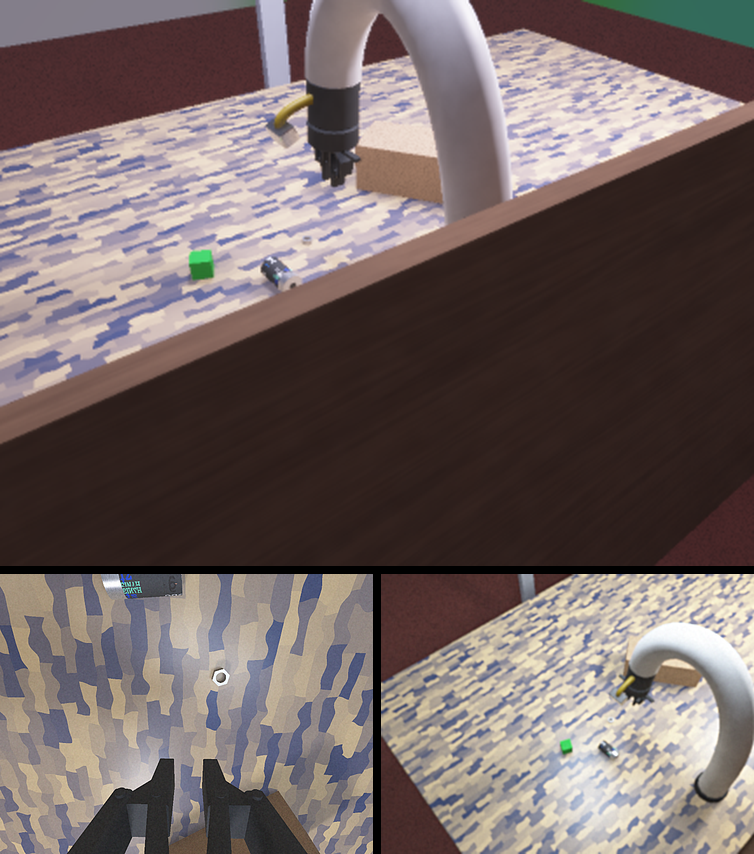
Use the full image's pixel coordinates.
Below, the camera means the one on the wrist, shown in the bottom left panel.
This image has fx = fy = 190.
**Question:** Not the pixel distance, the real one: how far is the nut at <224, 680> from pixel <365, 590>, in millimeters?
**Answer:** roughly 153 mm

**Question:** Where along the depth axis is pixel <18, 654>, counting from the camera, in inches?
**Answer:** roughly 7.7 in

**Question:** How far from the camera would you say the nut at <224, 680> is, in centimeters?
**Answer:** roughly 20.4 cm

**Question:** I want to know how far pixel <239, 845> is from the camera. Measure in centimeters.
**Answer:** roughly 24.4 cm

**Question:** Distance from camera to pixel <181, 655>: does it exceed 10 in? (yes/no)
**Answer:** no

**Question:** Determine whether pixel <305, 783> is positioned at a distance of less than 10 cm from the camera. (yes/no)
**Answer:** no

